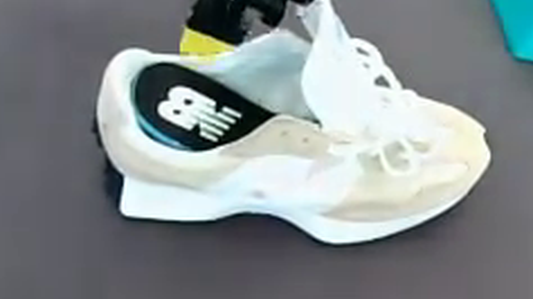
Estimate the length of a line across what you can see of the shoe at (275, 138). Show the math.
Physical span ≈ 21.3 cm
Edge pixels: (123, 182), (420, 97)
Span in the image = √((420 - 123)² + (182 - 97)²) = 309 px
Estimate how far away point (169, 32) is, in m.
0.417
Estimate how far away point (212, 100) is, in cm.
30.4
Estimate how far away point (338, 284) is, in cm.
34.3
